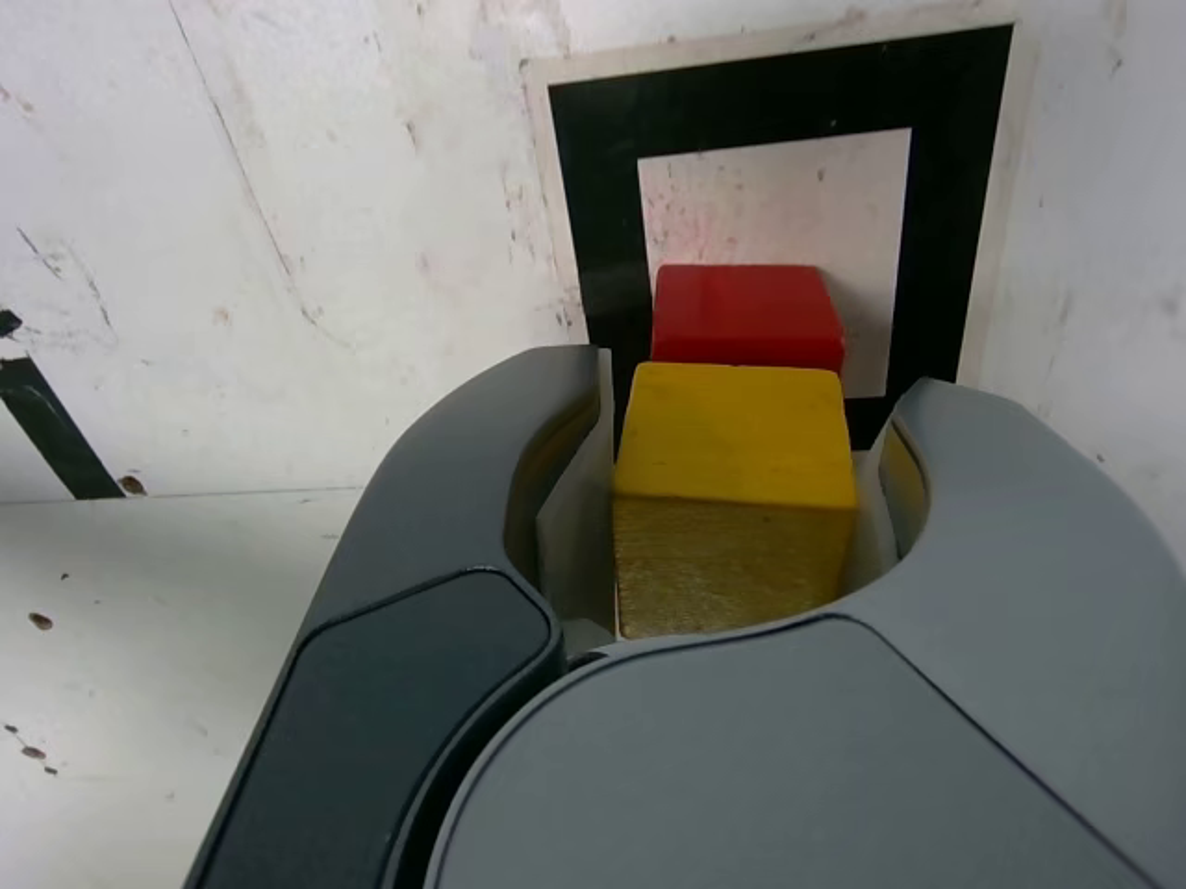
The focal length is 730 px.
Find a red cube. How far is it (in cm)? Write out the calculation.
Location: (747, 315)
Edge pixels: (654, 307), (842, 323)
Span in pixels = sqrt((842 - 654)**2 + (323 - 307)**2) = 189 px
Physical span ~ 4.0 cm
Depth = focal length * physical span / span in pixels = 730 * 4.0 / 189 = 15.4 cm
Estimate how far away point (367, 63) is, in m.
0.162
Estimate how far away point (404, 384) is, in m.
0.211
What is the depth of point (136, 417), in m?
0.228
